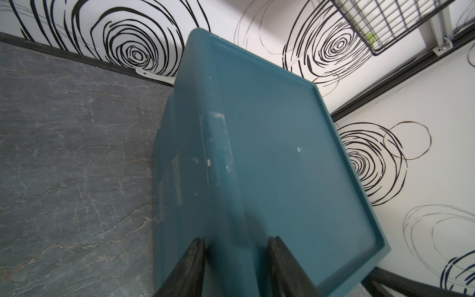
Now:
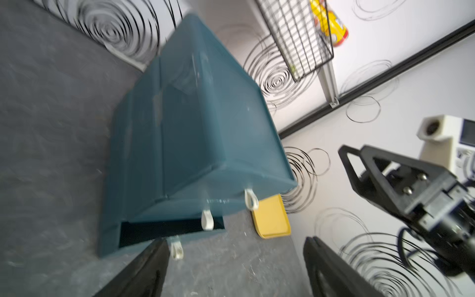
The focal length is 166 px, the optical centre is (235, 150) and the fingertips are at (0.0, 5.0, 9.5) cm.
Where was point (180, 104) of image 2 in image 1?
[194, 197]
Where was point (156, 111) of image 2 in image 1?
[176, 182]
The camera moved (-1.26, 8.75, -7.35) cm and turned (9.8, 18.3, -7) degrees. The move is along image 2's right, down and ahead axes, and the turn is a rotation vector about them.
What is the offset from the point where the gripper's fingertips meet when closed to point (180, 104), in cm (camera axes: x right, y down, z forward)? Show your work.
Same point in image 1: (194, 197)
Lens distortion: small
Without the rotation = (194, 197) rotated by (-9.8, -18.3, 7) degrees = (116, 230)
Parallax in y = 230 − 104 = 126 px
Pixels from centre = 230 − 150 = 80 px
Depth = (focal length × move down − pixels from centre × move ahead) ÷ parallax = (166 × 8.75 − 80 × (-7.35)) ÷ 126 = (1452.5 − (-588)) ÷ 126 = 2040.5 ÷ 126 = 16.2 cm
Right of the camera ≈ -5.3 cm
Down from the camera ≈ -4.2 cm
From the fingertips = (right, down, depth) − fingertips = (-5.3, -4.2, 16.2) − (0.0, 5.0, 9.5) = (-5.3, -9.2, 6.7) cm
Would the fingertips close on that exact spot? no
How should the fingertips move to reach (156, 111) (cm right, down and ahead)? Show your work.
Same point in image 1: (176, 182)
Lens distortion: small
Without the rotation = (176, 182) rotated by (-9.8, -18.3, 7) degrees = (94, 210)
Parallax in y = 210 − 111 = 99 px
Pixels from centre = 210 − 150 = 60 px
Depth = (focal length × move down − pixels from centre × move ahead) ÷ parallax = (166 × 8.75 − 60 × (-7.35)) ÷ 99 = (1452.5 − (-441)) ÷ 99 = 1893.5 ÷ 99 = 19.1 cm
Right of the camera ≈ -9.1 cm
Down from the camera ≈ -4.1 cm
From the fingertips = (right, down, depth) − fingertips = (-9.1, -4.1, 19.1) − (0.0, 5.0, 9.5) = (-9.1, -9.1, 9.6) cm
Would the fingertips close on that exact spot? no
